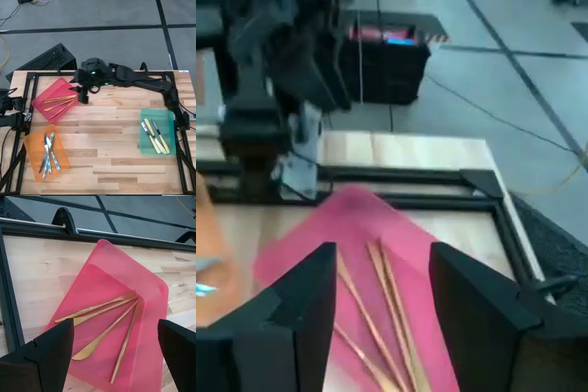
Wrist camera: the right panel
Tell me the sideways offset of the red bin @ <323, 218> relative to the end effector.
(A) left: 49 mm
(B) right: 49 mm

(A) left: 49 mm

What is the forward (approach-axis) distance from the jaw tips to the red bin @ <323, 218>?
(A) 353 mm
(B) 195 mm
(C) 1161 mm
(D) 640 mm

(A) 353 mm

